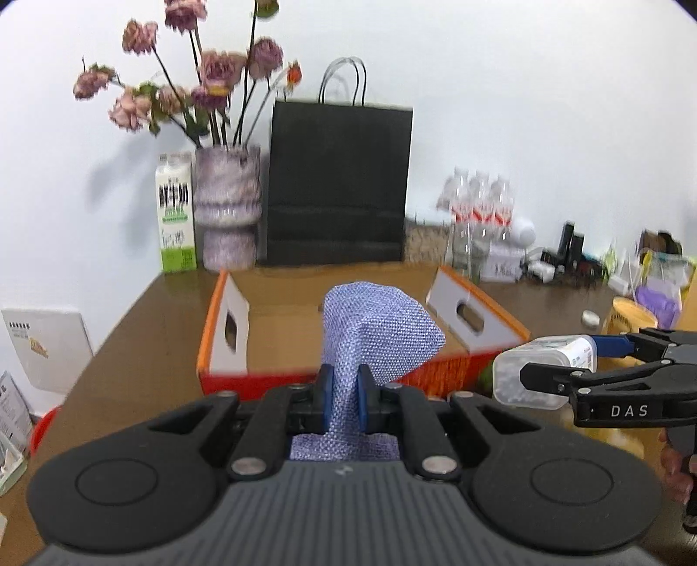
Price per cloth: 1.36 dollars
> distance camera point [343, 345]
15.3cm
> So how far away from us is the vase seen at [226, 204] in this picture?
53.9cm
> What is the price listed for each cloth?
1.36 dollars
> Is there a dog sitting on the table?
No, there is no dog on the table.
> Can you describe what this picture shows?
A black gripper holds a bluish-purple cloth in front of an open box on a brown table, with flowers in a vase, a carton, a black bag and bottles behind it, and another gripper at the right holding a clear plastic container.
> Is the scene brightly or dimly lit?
The scene is brightly lit.
